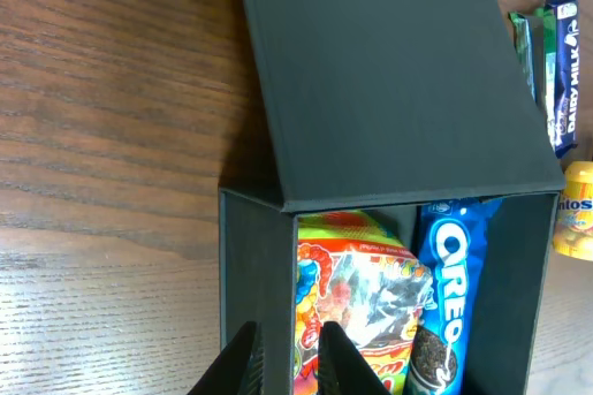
How far do the fingertips need to slide left or right to match up with the blue Oreo pack seen at (x=453, y=225)? Report lengths in millimeters. A rough figure will do.
116 right

What's the fingertip-to-target distance if the target is the packet seen at (x=363, y=280)? Report lengths in millimeters. A rough figure will do.
140

What's the along-axis gap between the gripper tips and the blue Oreo pack seen at (x=453, y=225)? Report lengths in millimeters. A rough figure will do.
159

